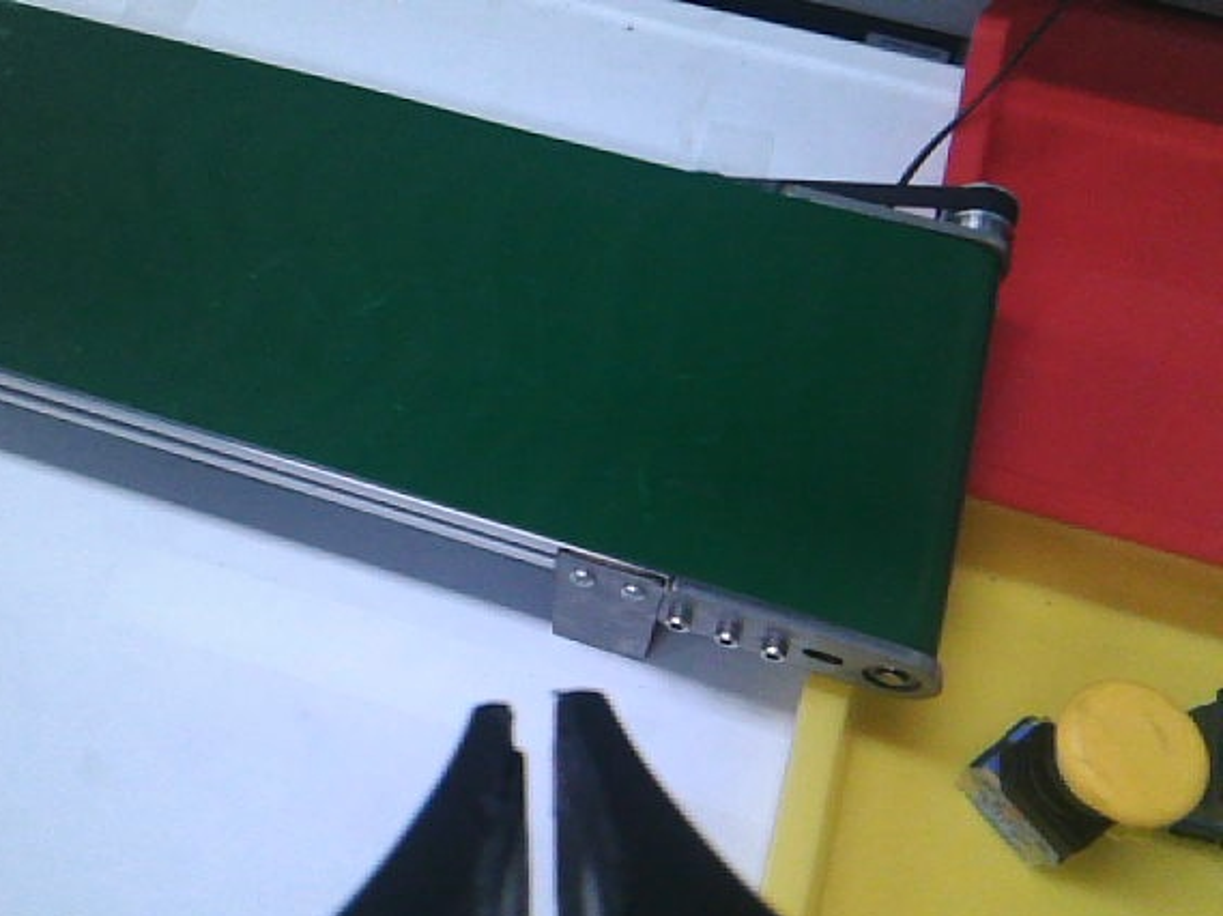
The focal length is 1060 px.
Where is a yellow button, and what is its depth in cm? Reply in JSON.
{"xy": [1129, 751], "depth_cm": 27.9}
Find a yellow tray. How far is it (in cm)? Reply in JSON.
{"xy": [890, 871], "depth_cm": 33.6}
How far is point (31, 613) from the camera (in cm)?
37.4
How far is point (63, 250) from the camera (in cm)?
35.6
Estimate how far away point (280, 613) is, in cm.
37.5
